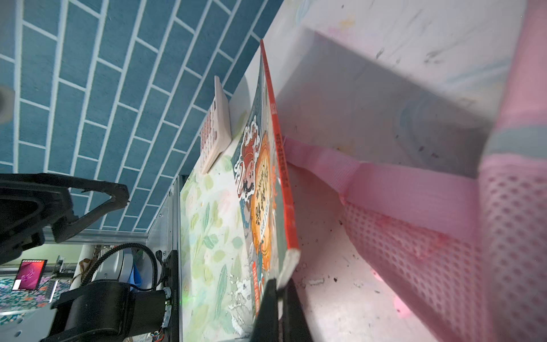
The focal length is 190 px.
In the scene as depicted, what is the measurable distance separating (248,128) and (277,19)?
21.9 centimetres

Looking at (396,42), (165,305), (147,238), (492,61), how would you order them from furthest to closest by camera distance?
(147,238) > (165,305) > (396,42) > (492,61)

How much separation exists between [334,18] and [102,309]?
19.06 inches

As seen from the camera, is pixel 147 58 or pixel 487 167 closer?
pixel 487 167

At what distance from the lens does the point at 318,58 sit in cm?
22.6

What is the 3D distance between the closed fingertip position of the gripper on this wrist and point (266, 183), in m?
0.063

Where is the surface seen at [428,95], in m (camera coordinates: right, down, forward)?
(0.104, -0.055, 0.134)

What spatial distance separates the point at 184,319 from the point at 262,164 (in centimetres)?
33.0

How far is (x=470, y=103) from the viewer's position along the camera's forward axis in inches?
4.58

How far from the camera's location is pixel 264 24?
388mm

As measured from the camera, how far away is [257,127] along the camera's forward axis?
0.182m

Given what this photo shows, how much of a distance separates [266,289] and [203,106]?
1.497 feet

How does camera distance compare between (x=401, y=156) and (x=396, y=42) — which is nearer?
(x=401, y=156)

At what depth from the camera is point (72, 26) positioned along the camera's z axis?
303 mm

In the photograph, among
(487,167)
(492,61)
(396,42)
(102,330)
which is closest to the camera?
(487,167)

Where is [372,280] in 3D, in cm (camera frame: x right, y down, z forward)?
(6.5, 6.5, 13.3)

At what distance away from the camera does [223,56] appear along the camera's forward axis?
0.400 meters

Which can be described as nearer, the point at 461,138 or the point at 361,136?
the point at 461,138

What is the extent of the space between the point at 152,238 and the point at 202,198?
0.354 m

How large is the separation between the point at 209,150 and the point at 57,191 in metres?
0.207

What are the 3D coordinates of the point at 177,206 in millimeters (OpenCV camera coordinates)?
(-265, 67, 504)

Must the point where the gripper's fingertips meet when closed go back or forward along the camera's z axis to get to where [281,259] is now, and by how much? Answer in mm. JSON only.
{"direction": "back", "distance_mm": 20}

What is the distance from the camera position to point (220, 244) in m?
0.295

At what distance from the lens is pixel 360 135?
0.540ft

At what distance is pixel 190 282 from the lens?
1.127 ft

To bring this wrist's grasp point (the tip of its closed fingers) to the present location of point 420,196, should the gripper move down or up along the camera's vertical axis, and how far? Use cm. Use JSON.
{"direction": "up", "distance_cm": 4.3}

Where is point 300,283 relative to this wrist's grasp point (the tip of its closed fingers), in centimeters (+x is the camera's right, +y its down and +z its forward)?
(2.1, 3.8, 8.1)
